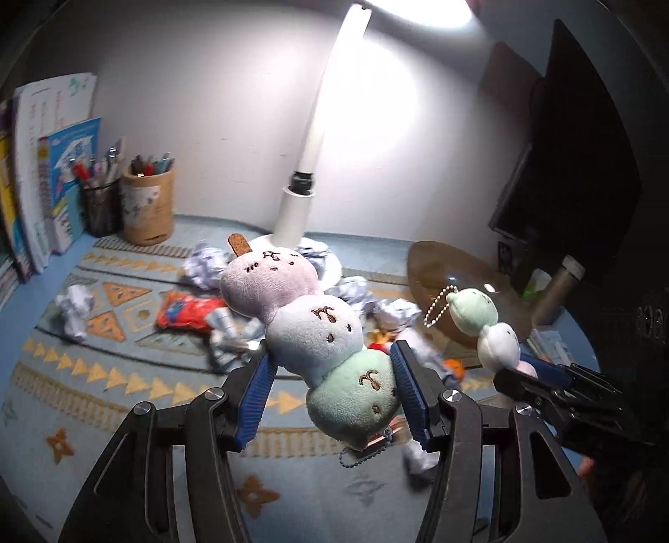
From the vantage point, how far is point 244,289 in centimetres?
11.2

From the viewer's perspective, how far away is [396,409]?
97 millimetres

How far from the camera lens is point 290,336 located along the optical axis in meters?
0.103

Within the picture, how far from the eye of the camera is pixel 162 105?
0.944 feet

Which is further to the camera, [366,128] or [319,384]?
[366,128]

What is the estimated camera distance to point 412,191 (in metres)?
0.469

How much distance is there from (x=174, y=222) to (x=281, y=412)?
39.2cm

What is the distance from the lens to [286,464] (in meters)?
0.183

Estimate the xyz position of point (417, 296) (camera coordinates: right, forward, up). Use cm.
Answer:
(12.6, 36.4, -2.6)

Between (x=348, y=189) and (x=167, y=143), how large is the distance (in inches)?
13.50

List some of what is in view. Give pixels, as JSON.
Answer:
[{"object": "rug", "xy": [90, 407]}]

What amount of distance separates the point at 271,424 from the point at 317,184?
38.1cm

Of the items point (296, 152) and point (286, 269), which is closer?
point (286, 269)

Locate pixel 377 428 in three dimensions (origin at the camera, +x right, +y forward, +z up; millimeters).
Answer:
(19, 90, -61)

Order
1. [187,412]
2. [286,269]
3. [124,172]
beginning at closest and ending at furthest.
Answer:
[187,412]
[286,269]
[124,172]

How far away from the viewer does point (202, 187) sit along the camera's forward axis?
40.0 centimetres

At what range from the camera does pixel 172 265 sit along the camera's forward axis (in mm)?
335

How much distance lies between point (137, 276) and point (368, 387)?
1.169ft
